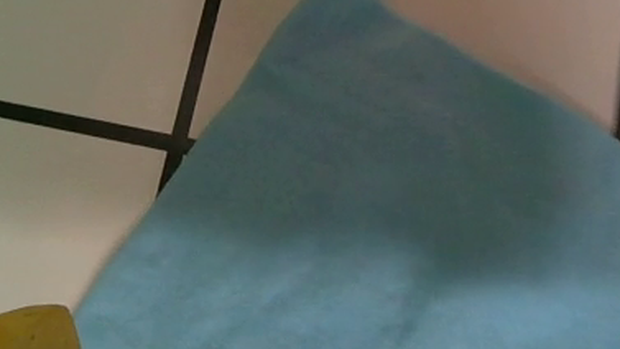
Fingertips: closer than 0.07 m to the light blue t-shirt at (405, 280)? yes
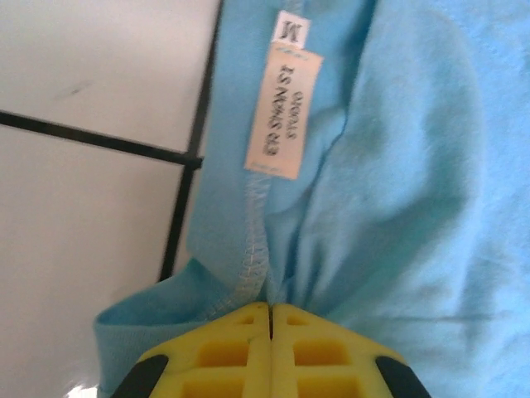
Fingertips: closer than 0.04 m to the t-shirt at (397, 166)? no
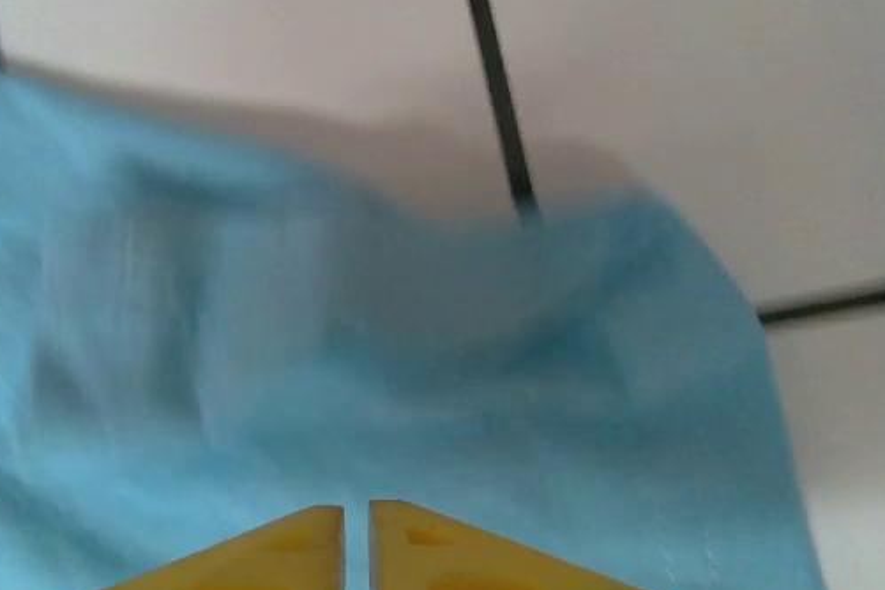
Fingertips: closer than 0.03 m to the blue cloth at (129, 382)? no
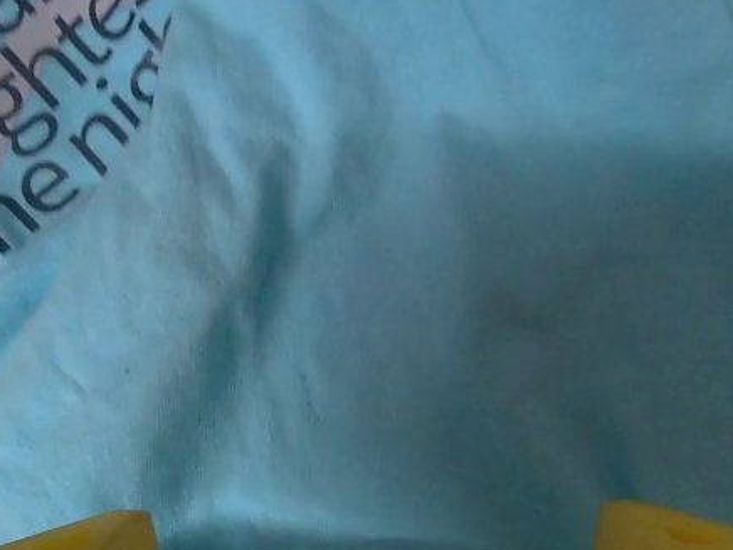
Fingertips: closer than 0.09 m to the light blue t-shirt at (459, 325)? yes
